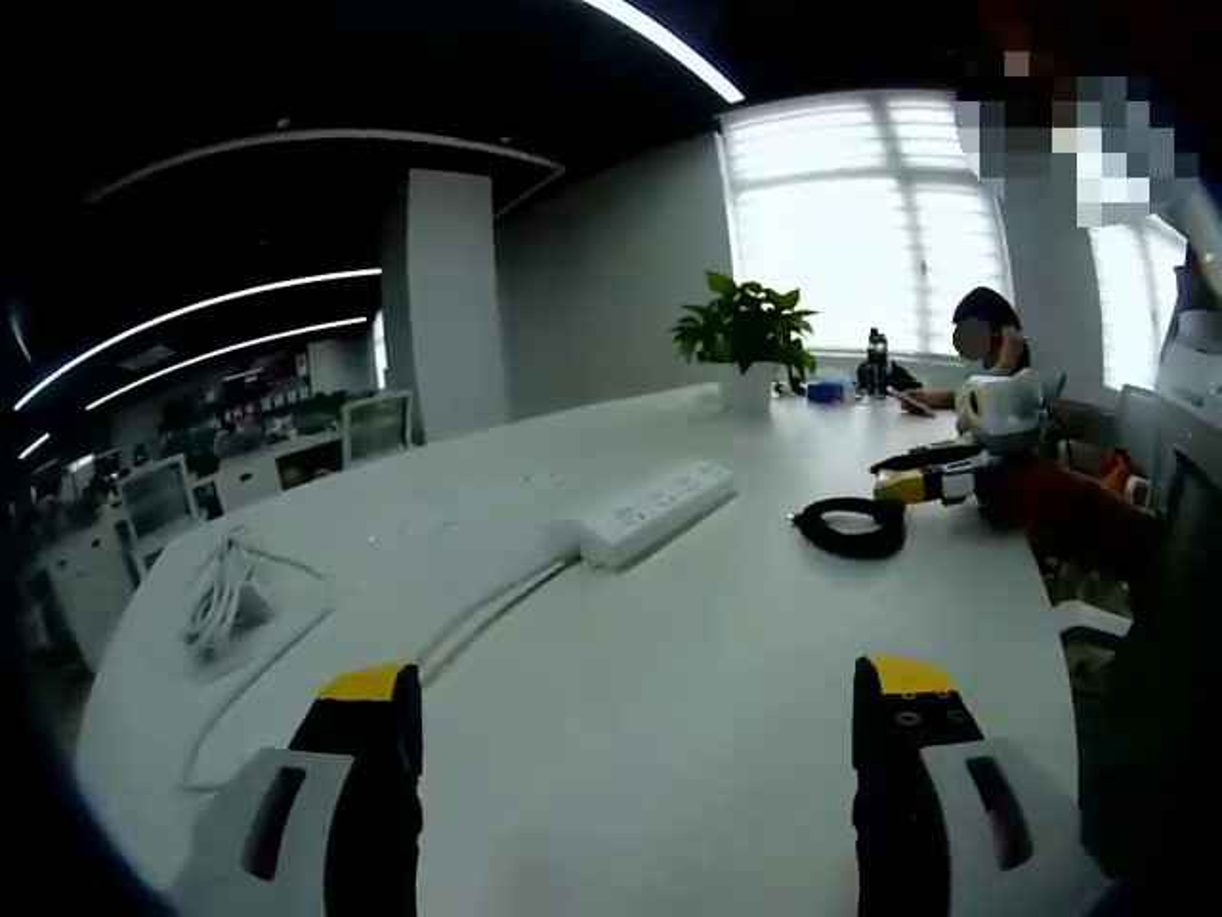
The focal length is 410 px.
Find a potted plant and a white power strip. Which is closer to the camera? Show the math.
Potted plant: at (745, 339), depth ≈ 87.2 cm
White power strip: at (653, 514), depth ≈ 33.4 cm
Depths: 33.4 < 87.2
Answer: white power strip
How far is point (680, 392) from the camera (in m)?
1.361
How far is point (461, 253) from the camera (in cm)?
264.3
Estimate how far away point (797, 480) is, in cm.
46.0
